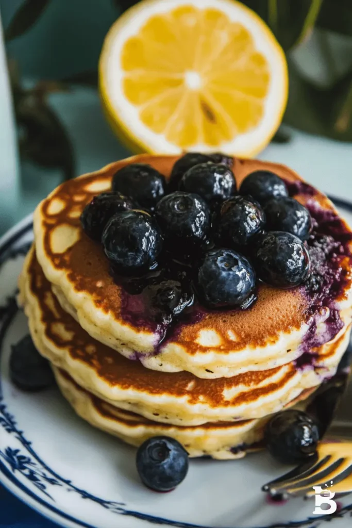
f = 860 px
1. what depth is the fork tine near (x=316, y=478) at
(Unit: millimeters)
228
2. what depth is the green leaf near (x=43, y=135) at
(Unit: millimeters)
357
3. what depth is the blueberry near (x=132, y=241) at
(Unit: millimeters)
225
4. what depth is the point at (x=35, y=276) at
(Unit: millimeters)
265
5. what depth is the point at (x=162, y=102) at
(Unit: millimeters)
338
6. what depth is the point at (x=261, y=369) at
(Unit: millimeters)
234
